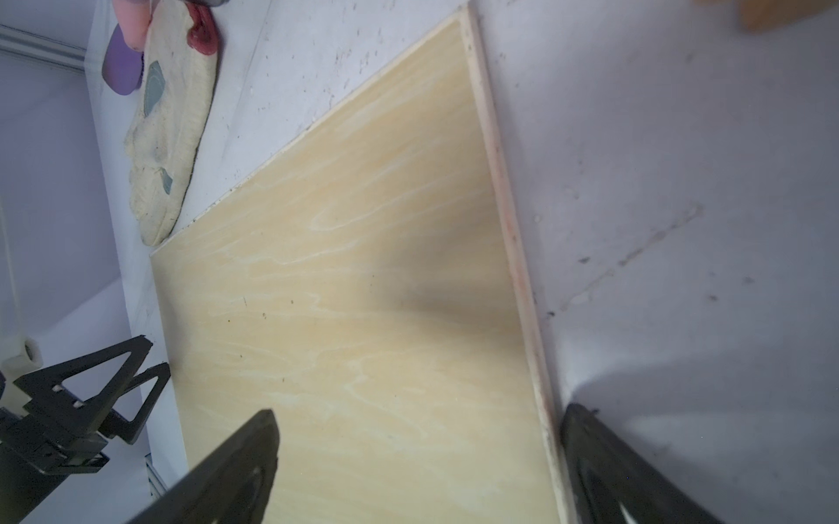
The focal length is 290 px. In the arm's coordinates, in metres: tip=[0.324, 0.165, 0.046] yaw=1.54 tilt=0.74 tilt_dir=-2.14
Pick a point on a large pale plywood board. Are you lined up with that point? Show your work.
Large pale plywood board: pixel (342, 297)
Spot straight below the gripper: (458, 387)
Gap right in the picture ~ -0.068 m
Gap up in the picture ~ 0.024 m
Picture right, in the arm's axes = (cos(yaw), sin(yaw)) = (cos(1.54), sin(1.54)) = (0.031, 1.000)
Picture up, in the arm's axes = (-sin(yaw), cos(yaw)) = (-1.000, 0.031)
Move = gap right * picture right + gap up * picture up = -0.068 * (0.031, 1.000) + 0.024 * (-1.000, 0.031) = (-0.026, -0.067) m
New position = tip + move = (0.324, 0.165) + (-0.026, -0.067) = (0.298, 0.098) m
Distance to move = sqrt((-0.026)**2 + (-0.067)**2) = 0.072 m
Lined up (within 0.02 m)? 0.072 >= 0.02, so no
